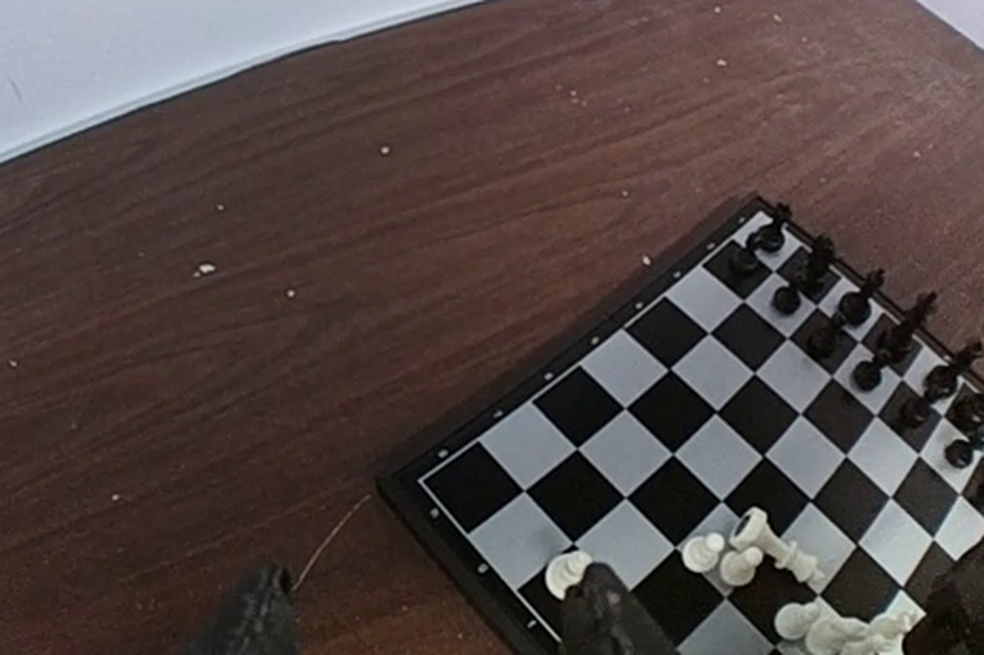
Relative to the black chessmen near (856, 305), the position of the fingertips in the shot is lower.
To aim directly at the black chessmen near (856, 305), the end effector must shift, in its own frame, down.
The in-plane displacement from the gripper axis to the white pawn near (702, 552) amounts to 11.5 cm right and 14.5 cm down.
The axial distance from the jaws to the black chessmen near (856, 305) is 22.9 cm.
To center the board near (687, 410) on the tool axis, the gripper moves 12.1 cm right and 11.9 cm down.
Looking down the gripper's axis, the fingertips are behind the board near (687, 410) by 18.7 cm.
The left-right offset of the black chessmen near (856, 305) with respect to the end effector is 23.1 cm right.
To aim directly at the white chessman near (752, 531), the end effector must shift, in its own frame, down.
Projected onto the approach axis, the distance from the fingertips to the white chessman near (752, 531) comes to 12.0 cm.
